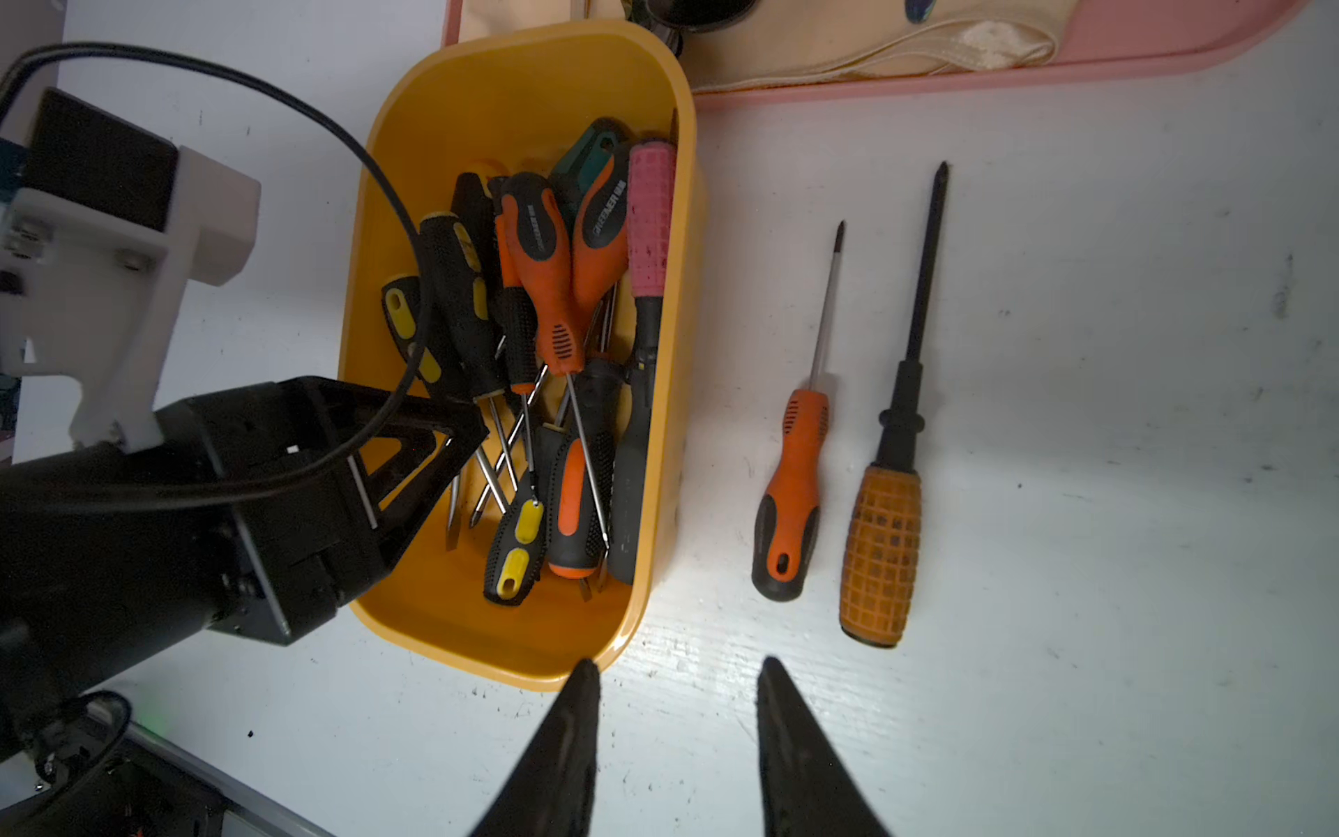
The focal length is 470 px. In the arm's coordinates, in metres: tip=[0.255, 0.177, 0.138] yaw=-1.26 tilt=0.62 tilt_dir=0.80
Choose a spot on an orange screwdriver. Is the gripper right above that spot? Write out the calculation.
Orange screwdriver: pixel (788, 510)
Going straight down, the gripper lands at: (754, 566)
Gap right in the image ~ 0.014 m
Gap up in the image ~ 0.023 m
Image right, in the arm's axes = (cos(yaw), sin(yaw)) = (cos(-1.26), sin(-1.26)) = (0.306, -0.952)
Image up, in the arm's axes = (-sin(yaw), cos(yaw)) = (0.952, 0.306)
Move = gap right * image right + gap up * image up = 0.014 * (0.306, -0.952) + 0.023 * (0.952, 0.306) = (0.026, -0.006) m
Target = tip + move = (0.255, 0.177) + (0.026, -0.006) = (0.281, 0.171) m
Length of the move = sqrt(0.026**2 + (-0.006)**2) = 0.027 m
Lined up (within 0.02 m)? 0.027 >= 0.02, so no
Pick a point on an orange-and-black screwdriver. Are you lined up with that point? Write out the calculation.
Orange-and-black screwdriver: pixel (881, 538)
Going straight down, the gripper lands at: (754, 566)
Gap right in the image ~ 0.049 m
Gap up in the image ~ 0.014 m
Image right, in the arm's axes = (cos(yaw), sin(yaw)) = (cos(-1.26), sin(-1.26)) = (0.306, -0.952)
Image up, in the arm's axes = (-sin(yaw), cos(yaw)) = (0.952, 0.306)
Move = gap right * image right + gap up * image up = 0.049 * (0.306, -0.952) + 0.014 * (0.952, 0.306) = (0.028, -0.042) m
Target = tip + move = (0.255, 0.177) + (0.028, -0.042) = (0.283, 0.135) m
Length of the move = sqrt(0.028**2 + (-0.042)**2) = 0.050 m
Lined up (within 0.02 m)? 0.050 >= 0.02, so no
